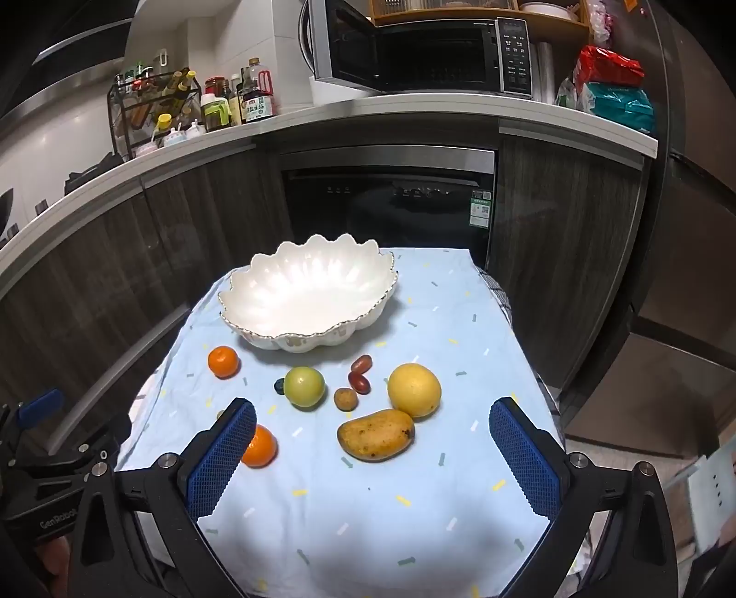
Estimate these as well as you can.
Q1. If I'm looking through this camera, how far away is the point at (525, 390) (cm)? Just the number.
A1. 29

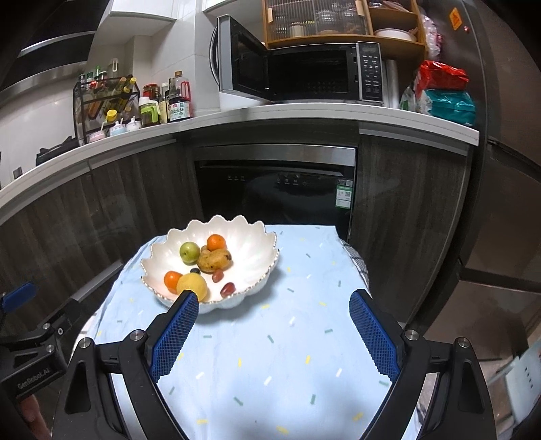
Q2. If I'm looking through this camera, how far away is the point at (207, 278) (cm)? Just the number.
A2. 41

